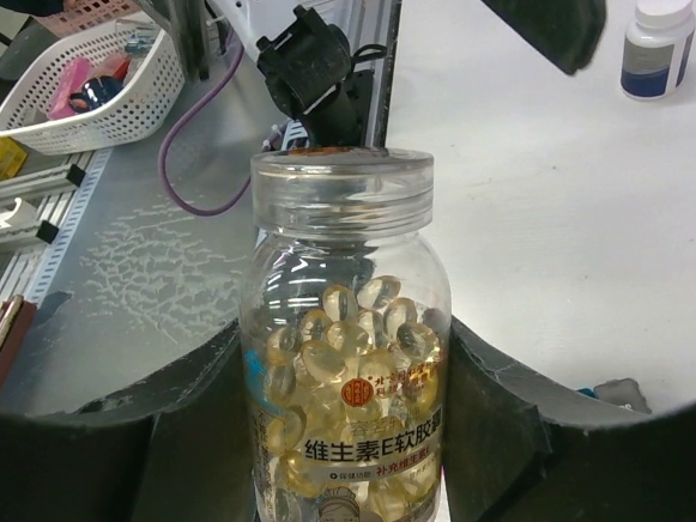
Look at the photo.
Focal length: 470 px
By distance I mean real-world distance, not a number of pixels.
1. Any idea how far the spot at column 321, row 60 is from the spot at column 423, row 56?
~19.0 cm
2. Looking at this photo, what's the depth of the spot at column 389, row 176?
~8.3 cm
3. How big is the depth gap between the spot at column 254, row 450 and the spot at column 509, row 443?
~3.8 cm
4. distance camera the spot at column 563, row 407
~7.1 cm
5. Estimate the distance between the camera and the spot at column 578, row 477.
~5.4 cm
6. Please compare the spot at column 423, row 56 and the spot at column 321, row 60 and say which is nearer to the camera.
the spot at column 321, row 60
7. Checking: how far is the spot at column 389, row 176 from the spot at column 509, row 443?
~4.8 cm
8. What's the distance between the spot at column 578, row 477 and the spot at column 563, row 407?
~1.9 cm
